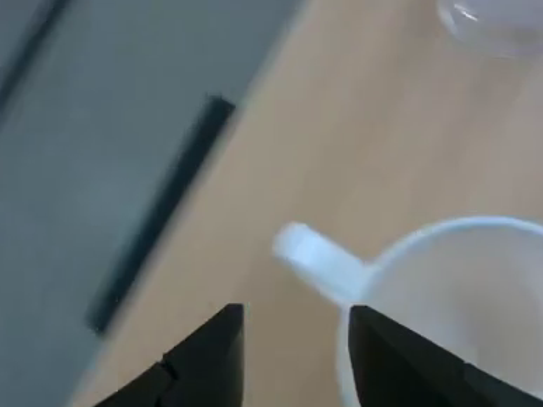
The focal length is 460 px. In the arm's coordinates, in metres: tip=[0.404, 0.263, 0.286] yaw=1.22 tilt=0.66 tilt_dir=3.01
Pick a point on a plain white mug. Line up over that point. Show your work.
Plain white mug: at (491, 282)
Where the gripper would land: (320, 353)
Gap right in the image: about 0.065 m
Gap up in the image: about 0.020 m
Image right, in the arm's axes = (cos(yaw), sin(yaw)) = (cos(1.22), sin(1.22)) = (0.344, 0.939)
Image up, in the arm's axes = (-sin(yaw), cos(yaw)) = (-0.939, 0.344)
Move = gap right * image right + gap up * image up = 0.065 * (0.344, 0.939) + 0.020 * (-0.939, 0.344) = (0.004, 0.068) m
New position = tip + move = (0.404, 0.263) + (0.004, 0.068) = (0.408, 0.331) m
Length of the move = sqrt(0.004^2 + 0.068^2) = 0.068 m
Already lined up (within 0.02 m)? 0.068 >= 0.02, so no
